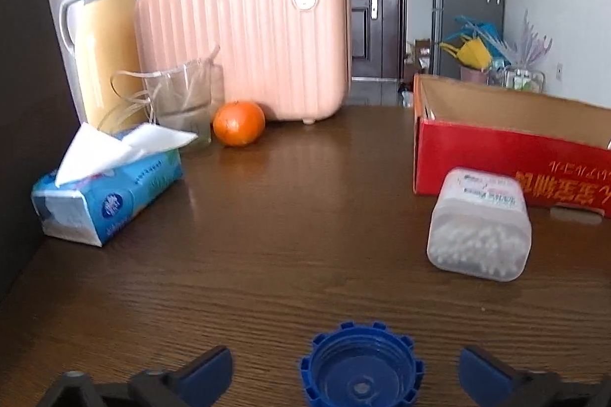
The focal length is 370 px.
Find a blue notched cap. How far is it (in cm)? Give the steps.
Location: (361, 378)
Edge pixels: (300, 375), (422, 379)
Apparent size = sqrt((422 - 300)**2 + (379 - 375)**2) = 122 px
True size ~ 5.2 cm
Depth = focal length * true size / apparent size = 370 * 5.2 / 122 = 15.8 cm
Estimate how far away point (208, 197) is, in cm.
32.4
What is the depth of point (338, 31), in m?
0.40
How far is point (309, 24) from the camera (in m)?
0.39
